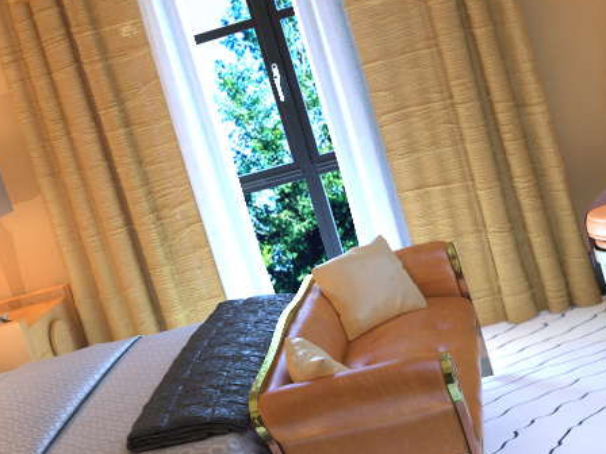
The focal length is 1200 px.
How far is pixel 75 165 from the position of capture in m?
5.72

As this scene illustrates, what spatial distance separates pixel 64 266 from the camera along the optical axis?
19.2 ft

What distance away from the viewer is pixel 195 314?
5.87 metres

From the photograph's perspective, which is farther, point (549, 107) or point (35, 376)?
point (549, 107)

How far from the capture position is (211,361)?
13.5 feet

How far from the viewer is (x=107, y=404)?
4.17 meters

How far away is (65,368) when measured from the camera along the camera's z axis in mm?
4633

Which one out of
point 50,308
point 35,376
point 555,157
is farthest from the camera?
point 50,308

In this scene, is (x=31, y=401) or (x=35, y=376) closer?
(x=31, y=401)

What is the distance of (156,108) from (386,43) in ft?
3.70

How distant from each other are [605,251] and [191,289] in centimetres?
198

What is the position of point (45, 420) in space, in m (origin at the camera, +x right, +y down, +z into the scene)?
(-0.88, 0.66, 4.07)

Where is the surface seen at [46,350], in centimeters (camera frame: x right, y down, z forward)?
(-120, 58, 561)

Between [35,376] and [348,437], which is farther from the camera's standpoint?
[35,376]

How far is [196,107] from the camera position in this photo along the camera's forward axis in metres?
5.71

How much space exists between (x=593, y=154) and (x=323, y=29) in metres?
1.38

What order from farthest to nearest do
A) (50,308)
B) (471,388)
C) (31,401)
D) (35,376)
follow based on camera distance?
(50,308)
(35,376)
(31,401)
(471,388)

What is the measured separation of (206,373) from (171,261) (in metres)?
1.85

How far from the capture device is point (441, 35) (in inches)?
211

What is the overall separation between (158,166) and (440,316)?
1.75 metres

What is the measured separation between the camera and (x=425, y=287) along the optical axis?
4953 mm

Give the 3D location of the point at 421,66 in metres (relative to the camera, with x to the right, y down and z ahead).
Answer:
(0.54, -0.73, 5.48)

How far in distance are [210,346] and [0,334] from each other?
1518 millimetres
